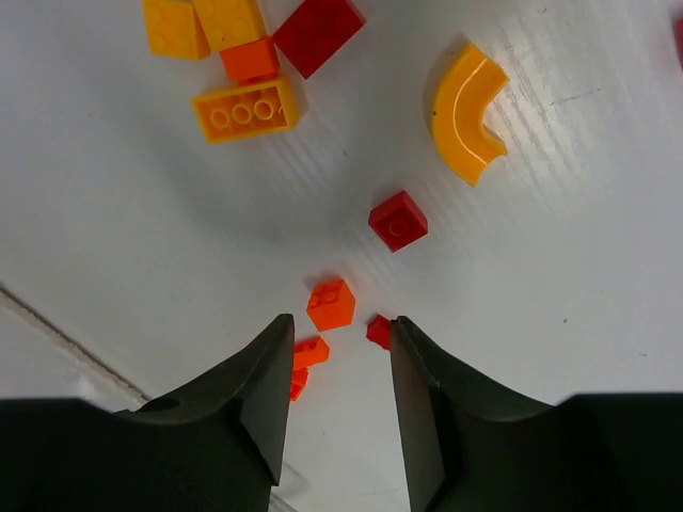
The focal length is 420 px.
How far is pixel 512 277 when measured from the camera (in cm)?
17.2

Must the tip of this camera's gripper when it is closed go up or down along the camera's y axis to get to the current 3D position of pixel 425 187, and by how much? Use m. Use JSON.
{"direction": "up", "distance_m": 0.049}

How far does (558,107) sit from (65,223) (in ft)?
0.671

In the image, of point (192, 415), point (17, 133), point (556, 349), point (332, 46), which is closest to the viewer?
point (192, 415)

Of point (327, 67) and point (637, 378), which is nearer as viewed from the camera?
point (327, 67)

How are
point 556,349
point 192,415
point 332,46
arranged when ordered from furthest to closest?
point 556,349
point 332,46
point 192,415

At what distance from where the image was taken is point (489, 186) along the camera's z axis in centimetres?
15.0

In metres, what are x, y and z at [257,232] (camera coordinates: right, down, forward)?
(-0.038, -0.012, 0.176)

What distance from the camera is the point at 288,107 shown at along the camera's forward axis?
0.445 ft

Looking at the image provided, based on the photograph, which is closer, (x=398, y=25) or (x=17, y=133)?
(x=398, y=25)

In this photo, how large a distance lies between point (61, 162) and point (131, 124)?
0.040 metres

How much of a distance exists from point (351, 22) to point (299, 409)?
7.90 inches

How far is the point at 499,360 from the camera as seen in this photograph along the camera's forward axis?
0.199m

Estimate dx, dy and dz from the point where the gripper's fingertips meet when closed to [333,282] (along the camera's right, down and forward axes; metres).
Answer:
(-0.004, -0.012, 0.036)

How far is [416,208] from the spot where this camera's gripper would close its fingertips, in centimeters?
5.0

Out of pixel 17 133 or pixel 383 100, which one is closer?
pixel 383 100

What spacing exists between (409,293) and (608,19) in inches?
4.56

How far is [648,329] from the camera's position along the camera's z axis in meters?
0.177

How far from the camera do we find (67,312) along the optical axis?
22.2 centimetres

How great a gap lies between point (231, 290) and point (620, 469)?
7.17 inches

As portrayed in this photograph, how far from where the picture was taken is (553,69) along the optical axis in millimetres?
126

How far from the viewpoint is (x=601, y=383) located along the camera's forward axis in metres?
0.199

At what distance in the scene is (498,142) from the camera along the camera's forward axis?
0.138 metres

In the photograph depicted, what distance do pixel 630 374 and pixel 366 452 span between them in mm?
153

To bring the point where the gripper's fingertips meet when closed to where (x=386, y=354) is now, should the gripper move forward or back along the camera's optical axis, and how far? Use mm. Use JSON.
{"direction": "forward", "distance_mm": 59}

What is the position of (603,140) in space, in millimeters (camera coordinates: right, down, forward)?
(83, -40, 136)

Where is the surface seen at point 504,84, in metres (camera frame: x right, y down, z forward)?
(0.046, -0.053, 0.125)
